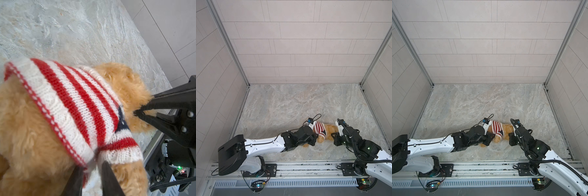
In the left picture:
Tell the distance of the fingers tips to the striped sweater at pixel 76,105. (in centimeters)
The gap is 5.2 centimeters.
